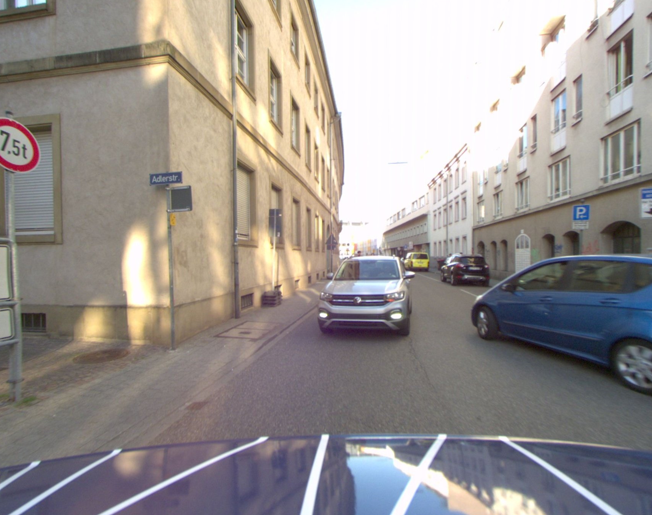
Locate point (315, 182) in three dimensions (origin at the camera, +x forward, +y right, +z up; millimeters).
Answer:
(20209, -637, 4365)

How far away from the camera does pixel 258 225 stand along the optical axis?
1034cm

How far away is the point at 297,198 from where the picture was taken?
605 inches

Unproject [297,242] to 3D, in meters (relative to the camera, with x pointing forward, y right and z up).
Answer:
(15.76, -1.32, 0.69)

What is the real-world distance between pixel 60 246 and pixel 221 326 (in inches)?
133

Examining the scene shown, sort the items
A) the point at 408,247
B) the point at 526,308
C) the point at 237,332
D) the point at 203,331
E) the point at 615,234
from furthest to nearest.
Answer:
the point at 408,247
the point at 615,234
the point at 237,332
the point at 203,331
the point at 526,308

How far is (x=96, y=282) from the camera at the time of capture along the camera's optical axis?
6.22 meters

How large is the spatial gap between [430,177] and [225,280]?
122 feet

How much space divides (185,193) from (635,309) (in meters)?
7.02

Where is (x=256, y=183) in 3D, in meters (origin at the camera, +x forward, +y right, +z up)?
(10.16, -2.04, 2.17)

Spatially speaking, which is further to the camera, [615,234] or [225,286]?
[615,234]

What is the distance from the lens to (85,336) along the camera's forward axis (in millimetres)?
6220

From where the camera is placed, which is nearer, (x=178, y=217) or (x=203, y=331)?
(x=178, y=217)

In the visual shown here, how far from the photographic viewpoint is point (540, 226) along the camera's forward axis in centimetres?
1530

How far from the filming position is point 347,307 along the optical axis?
19.7 ft

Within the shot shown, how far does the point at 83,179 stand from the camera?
6.23 m

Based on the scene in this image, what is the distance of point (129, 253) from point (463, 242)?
87.3 ft

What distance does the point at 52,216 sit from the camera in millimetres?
6317

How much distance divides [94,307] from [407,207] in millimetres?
51259

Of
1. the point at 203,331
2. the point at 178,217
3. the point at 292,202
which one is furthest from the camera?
the point at 292,202

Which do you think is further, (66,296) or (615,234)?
(615,234)

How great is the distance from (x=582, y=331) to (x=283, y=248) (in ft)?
32.5

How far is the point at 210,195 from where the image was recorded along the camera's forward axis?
7.47 metres
